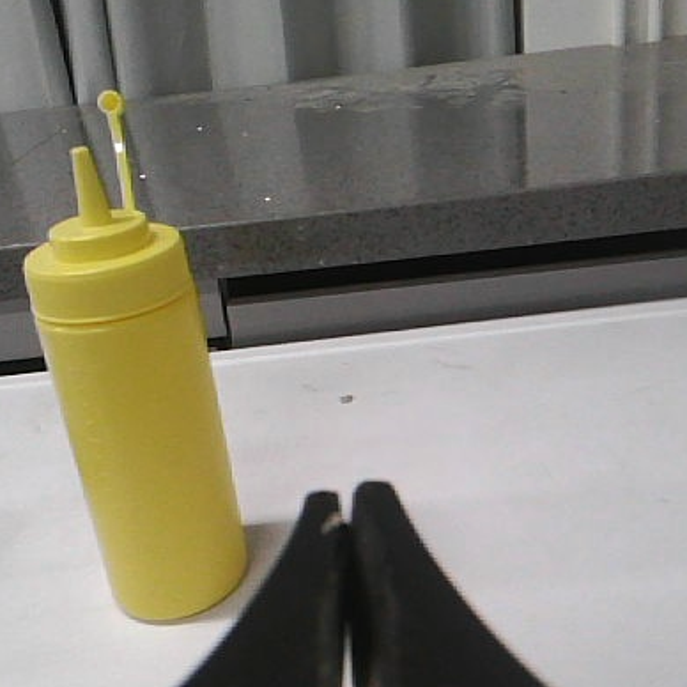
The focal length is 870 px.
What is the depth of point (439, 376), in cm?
55.3
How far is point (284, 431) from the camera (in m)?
0.516
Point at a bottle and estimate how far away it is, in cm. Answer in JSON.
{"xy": [114, 300], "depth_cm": 31.6}
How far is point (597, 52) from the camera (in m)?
1.049
